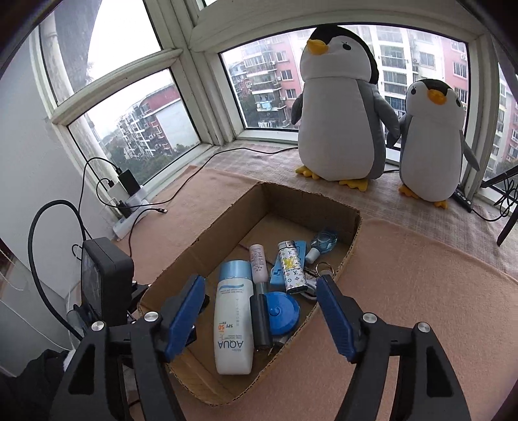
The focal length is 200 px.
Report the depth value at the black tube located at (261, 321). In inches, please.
approximately 7.1 inches
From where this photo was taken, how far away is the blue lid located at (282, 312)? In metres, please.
approximately 0.184 metres
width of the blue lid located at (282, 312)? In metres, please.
approximately 0.031 metres
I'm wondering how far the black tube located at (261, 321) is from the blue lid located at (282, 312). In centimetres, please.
approximately 2.2 centimetres
